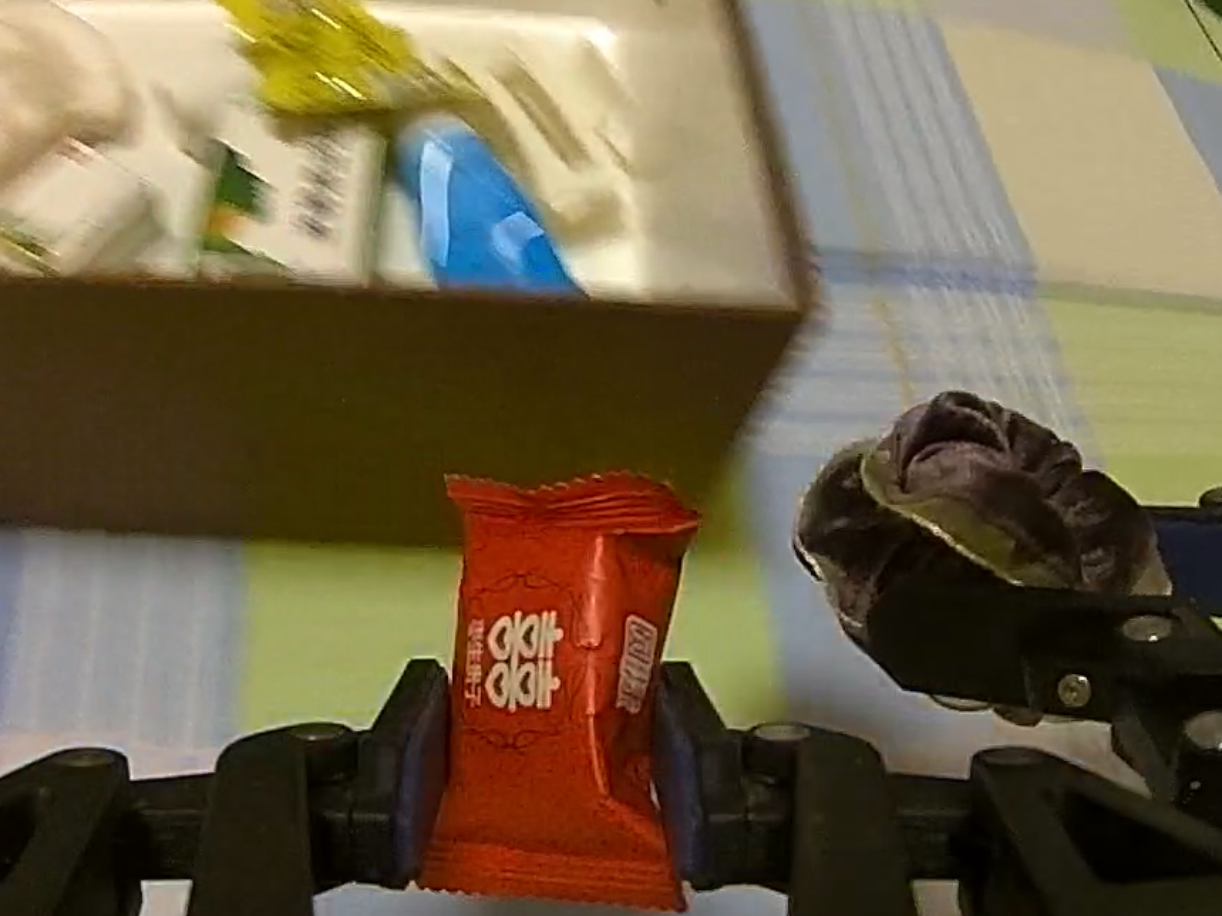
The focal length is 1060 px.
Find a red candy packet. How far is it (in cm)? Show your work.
Location: (565, 709)
Opposite edges: (550, 901), (583, 478)
Size in the image = sqrt((583 - 550)**2 + (901 - 478)**2) = 424 px
Real size ~ 5.3 cm
Depth = focal length * real size / size in the image = 1060 * 5.3 / 424 = 13.2 cm
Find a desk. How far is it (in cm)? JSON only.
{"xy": [1084, 208], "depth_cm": 40.2}
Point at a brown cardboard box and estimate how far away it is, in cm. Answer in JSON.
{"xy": [154, 394], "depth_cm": 20.8}
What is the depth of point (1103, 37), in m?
0.483
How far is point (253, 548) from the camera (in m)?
0.270
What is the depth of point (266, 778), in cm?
8.7
